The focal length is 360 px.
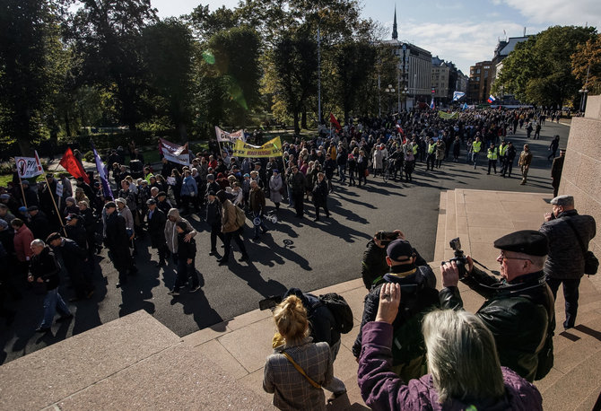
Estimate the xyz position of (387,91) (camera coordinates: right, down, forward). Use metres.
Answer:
(11.32, -14.80, 46.44)

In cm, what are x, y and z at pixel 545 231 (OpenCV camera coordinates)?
(333, 35, 488)

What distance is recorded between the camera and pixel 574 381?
377cm

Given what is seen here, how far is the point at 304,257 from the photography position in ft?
30.2

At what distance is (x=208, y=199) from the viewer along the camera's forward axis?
30.6ft

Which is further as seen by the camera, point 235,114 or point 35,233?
point 235,114

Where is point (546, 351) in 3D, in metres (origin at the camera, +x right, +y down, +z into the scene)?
(1.79, 1.06, 2.61)

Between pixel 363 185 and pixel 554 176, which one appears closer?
pixel 554 176

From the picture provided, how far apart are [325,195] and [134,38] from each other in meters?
30.1

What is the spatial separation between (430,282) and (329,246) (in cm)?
664

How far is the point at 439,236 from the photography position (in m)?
10.4

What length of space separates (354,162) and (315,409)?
14.5 m

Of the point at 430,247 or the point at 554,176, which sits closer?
the point at 430,247

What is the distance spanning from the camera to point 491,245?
8.80 metres

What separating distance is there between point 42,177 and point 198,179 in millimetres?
13475

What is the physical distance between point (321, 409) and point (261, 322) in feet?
10.7

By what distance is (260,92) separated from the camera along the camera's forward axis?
4434 centimetres

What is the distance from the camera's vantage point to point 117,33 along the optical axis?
105 ft

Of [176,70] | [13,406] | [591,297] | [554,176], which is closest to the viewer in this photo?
[13,406]

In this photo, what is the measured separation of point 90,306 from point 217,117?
3461cm

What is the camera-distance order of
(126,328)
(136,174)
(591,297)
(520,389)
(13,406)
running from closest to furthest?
1. (520,389)
2. (13,406)
3. (126,328)
4. (591,297)
5. (136,174)

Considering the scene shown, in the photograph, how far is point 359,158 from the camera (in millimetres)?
16766

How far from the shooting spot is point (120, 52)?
104 feet
